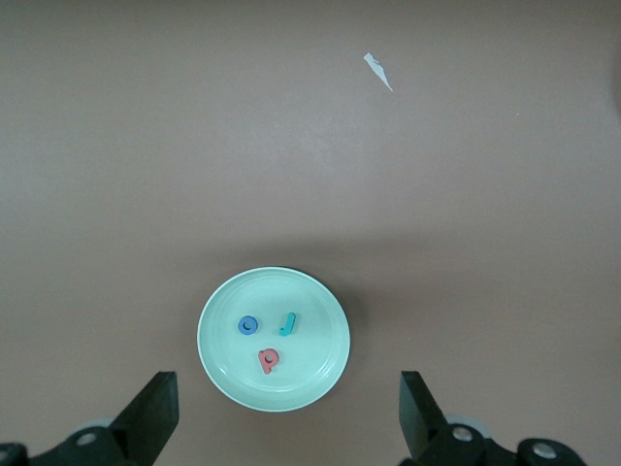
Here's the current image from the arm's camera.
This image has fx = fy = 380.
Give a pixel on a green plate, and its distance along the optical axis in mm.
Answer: (221, 375), 501 mm
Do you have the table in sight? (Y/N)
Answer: Y.
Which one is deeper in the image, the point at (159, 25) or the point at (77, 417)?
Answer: The point at (77, 417).
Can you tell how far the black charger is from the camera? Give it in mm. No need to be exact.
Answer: Not in view.
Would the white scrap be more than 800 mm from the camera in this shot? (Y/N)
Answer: N.
